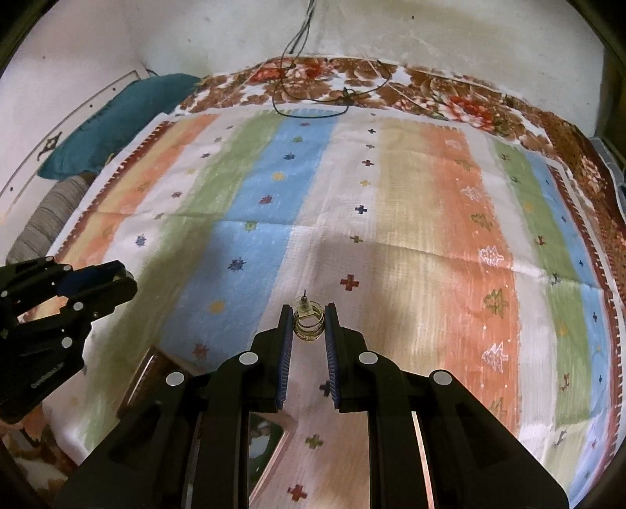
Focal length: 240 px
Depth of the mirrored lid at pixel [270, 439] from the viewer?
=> 13.1 cm
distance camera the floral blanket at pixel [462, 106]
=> 49.8 cm
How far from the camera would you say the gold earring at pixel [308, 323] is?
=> 11.7 cm
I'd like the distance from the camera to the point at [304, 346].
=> 22.9 cm
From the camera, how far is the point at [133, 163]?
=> 50.4 cm
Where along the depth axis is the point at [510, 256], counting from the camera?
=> 26.2 cm
